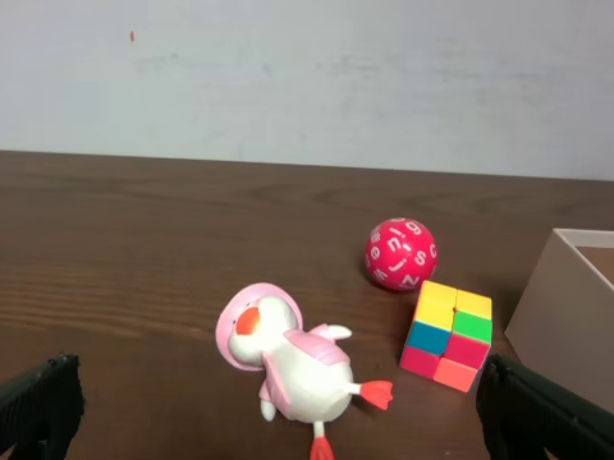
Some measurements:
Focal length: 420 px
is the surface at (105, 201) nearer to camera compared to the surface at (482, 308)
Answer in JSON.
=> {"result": false}
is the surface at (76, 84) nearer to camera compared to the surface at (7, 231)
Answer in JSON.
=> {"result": false}
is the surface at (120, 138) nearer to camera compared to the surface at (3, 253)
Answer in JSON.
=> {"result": false}
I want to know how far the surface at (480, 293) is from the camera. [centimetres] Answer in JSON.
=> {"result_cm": 39.6}
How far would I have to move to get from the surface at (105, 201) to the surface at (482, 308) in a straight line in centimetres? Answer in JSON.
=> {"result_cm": 41.7}
